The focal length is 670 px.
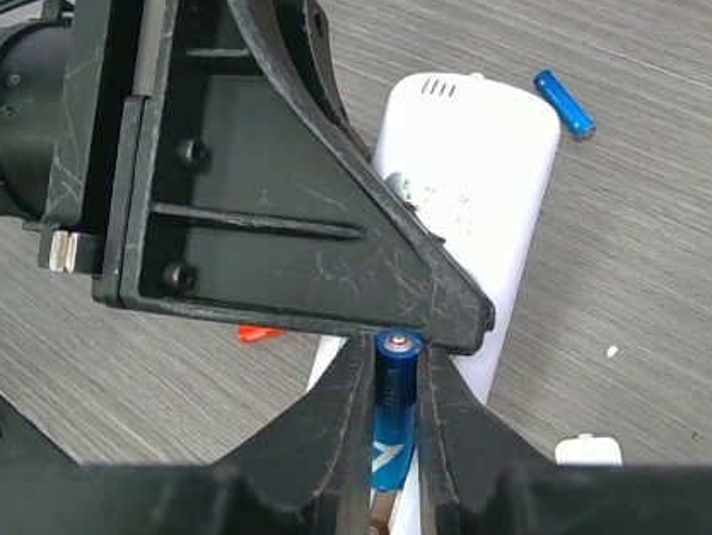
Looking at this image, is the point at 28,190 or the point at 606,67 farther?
the point at 606,67

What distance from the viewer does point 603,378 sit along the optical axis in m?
0.290

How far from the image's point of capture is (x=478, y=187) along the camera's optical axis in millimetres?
158

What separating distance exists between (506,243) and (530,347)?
0.157 meters

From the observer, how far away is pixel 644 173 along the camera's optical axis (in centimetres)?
31.4

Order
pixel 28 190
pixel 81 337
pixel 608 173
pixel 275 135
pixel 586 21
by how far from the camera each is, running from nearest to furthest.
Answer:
1. pixel 275 135
2. pixel 28 190
3. pixel 608 173
4. pixel 586 21
5. pixel 81 337

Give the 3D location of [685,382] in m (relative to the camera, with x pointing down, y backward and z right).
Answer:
(0.050, -0.279, 0.143)

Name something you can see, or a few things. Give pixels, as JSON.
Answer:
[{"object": "loose blue battery", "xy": [562, 105]}]

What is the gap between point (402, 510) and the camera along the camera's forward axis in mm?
159

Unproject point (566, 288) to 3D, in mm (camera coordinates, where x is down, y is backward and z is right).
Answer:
(10, -307, 99)

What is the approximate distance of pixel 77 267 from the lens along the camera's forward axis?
151 mm

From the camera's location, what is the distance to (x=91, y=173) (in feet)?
0.522

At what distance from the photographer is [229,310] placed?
0.154m

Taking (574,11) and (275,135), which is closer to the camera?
(275,135)

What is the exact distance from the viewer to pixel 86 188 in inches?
6.22

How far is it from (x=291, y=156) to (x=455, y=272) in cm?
4.8

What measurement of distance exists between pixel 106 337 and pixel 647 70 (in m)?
0.317

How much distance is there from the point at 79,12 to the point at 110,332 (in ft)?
0.783
